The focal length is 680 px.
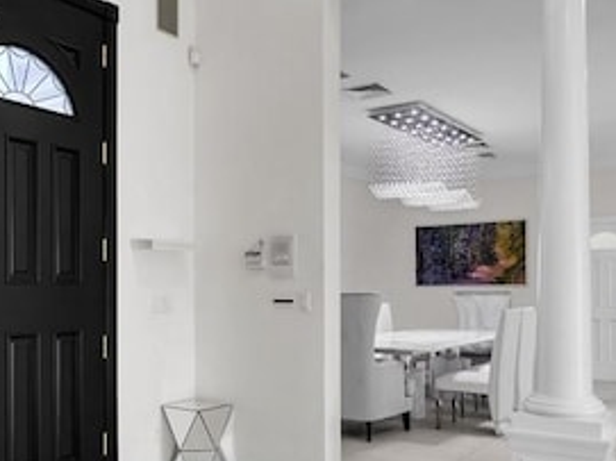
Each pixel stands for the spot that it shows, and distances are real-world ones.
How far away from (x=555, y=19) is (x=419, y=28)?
1.69 m

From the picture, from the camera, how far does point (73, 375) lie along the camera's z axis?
11.2 feet

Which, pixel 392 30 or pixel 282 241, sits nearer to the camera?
pixel 282 241

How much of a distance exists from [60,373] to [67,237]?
0.70m

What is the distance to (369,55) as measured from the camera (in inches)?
215

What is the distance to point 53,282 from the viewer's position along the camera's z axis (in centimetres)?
332

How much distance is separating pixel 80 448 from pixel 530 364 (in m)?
4.03

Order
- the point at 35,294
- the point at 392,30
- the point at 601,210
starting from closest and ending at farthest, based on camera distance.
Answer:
the point at 35,294 < the point at 392,30 < the point at 601,210

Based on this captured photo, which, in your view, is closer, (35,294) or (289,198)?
(35,294)

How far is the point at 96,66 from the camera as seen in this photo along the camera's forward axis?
3699 millimetres

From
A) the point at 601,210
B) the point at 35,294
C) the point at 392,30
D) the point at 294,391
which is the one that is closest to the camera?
the point at 35,294

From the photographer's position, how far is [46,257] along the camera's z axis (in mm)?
3304

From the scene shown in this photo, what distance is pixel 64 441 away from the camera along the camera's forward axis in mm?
3321

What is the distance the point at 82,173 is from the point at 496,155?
6.65 metres

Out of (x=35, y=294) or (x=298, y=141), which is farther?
(x=298, y=141)

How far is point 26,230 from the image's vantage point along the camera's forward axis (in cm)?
323

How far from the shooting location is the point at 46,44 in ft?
11.3

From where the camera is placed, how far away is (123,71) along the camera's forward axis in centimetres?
389

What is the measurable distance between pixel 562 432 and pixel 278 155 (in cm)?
209

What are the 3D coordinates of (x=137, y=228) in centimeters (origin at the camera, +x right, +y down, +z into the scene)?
(-99, -1, 388)

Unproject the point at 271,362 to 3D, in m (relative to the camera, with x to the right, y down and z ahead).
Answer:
(-0.23, 0.78, 3.95)

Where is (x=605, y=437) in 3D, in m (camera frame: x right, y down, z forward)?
(1.28, 0.91, 3.03)

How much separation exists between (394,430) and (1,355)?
3.72m
